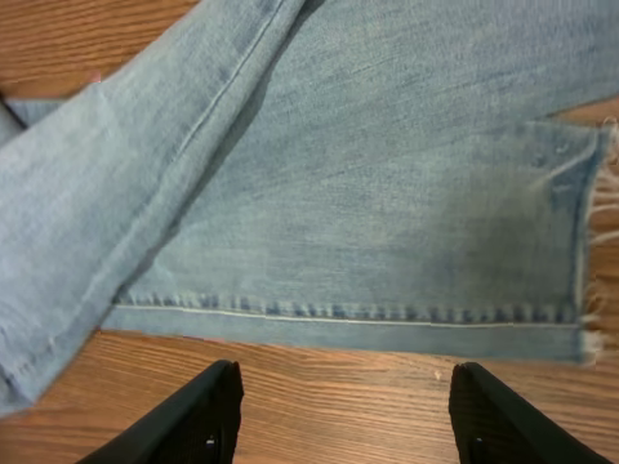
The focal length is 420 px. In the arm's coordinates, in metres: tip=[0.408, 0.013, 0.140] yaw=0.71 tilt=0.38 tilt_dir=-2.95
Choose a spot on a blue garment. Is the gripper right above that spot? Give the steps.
Blue garment: pixel (310, 186)
Spot straight below the gripper: (432, 232)
Gap right in the image ≈ -0.074 m
Gap up in the image ≈ 0.021 m
Image right, in the arm's axes = (cos(yaw), sin(yaw)) = (cos(0.71), sin(0.71)) = (0.758, 0.652)
Image up, in the arm's axes = (-sin(yaw), cos(yaw)) = (-0.652, 0.758)
Move = gap right * image right + gap up * image up = -0.074 * (0.758, 0.652) + 0.021 * (-0.652, 0.758) = (-0.070, -0.032) m
Goal = tip + move = (0.408, 0.013) + (-0.070, -0.032) = (0.338, -0.019) m
Distance to move = sqrt((-0.070)^2 + (-0.032)^2) = 0.077 m
Lined up (within 0.02 m)? 0.077 >= 0.02, so no
